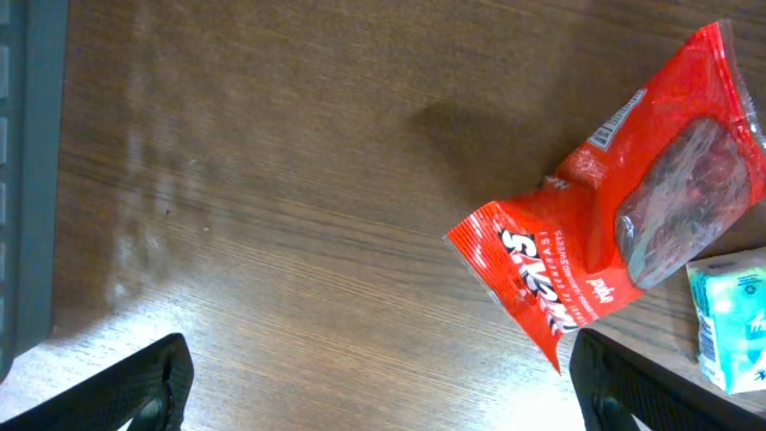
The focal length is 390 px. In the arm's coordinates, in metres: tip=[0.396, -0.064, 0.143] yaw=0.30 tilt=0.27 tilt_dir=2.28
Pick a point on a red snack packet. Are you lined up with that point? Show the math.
Red snack packet: at (570, 246)
Where the gripper would land: (409, 220)
Offset right in the image ≈ 0.077 m
Offset up in the image ≈ 0.003 m
Image right, in the arm's axes = (cos(yaw), sin(yaw)) = (cos(0.30), sin(0.30)) = (0.955, 0.296)
Image up, in the arm's axes = (-sin(yaw), cos(yaw)) = (-0.296, 0.955)
Move = offset right × image right + offset up × image up = 0.077 × (0.955, 0.296) + 0.003 × (-0.296, 0.955) = (0.073, 0.026) m
New position = tip + move = (0.396, -0.064) + (0.073, 0.026) = (0.469, -0.038) m
Length of the move = √(0.073² + 0.026²) = 0.077 m
Lined up (within 0.02 m)? 0.077 ≥ 0.02, so no
